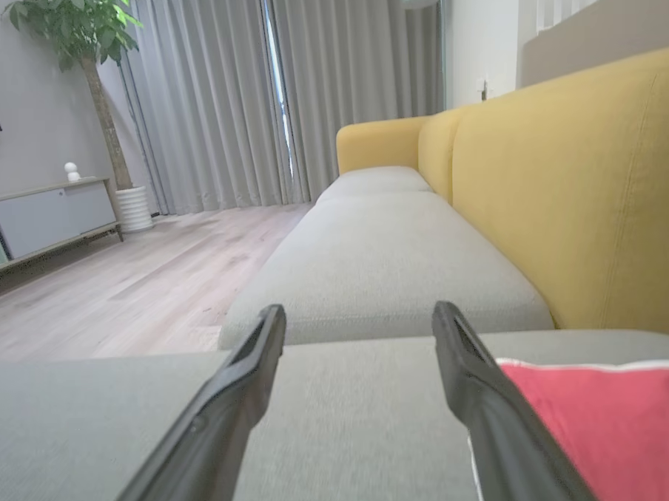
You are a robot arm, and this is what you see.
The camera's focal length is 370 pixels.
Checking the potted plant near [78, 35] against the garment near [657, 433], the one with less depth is the garment.
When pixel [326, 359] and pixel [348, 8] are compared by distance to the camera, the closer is pixel [326, 359].
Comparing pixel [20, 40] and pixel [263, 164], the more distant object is pixel [263, 164].
